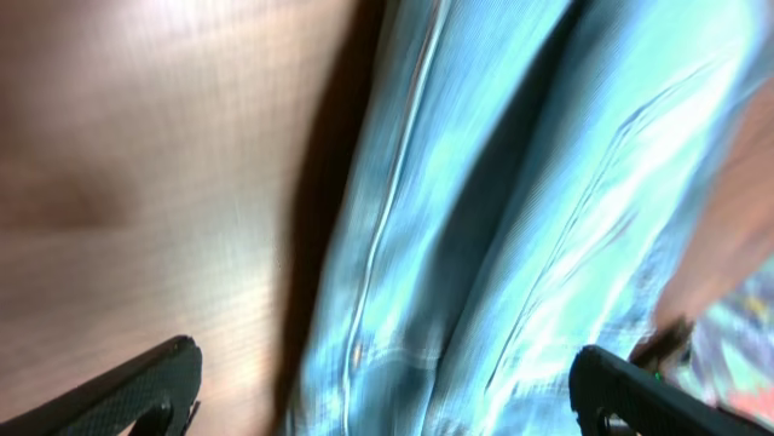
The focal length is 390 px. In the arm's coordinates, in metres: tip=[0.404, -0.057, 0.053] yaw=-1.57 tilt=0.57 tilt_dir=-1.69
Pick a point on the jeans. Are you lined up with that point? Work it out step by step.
Jeans: at (552, 116)
Spot straight below the gripper: (293, 241)
Gap right in the image ≈ 0.087 m
Gap up in the image ≈ 0.040 m
Image right, in the arm's axes = (cos(yaw), sin(yaw)) = (cos(-1.57), sin(-1.57)) = (0.001, -1.000)
Image up, in the arm's axes = (-sin(yaw), cos(yaw)) = (1.000, 0.001)
Move = gap right · image right + gap up · image up = 0.087 · (0.001, -1.000) + 0.040 · (1.000, 0.001) = (0.040, -0.087) m
Goal = tip + move = (0.404, -0.057) + (0.040, -0.087) = (0.444, -0.144) m
Length of the move = √(0.040² + (-0.087)²) = 0.096 m
Lined up (within 0.02 m)? 0.096 ≥ 0.02, so no
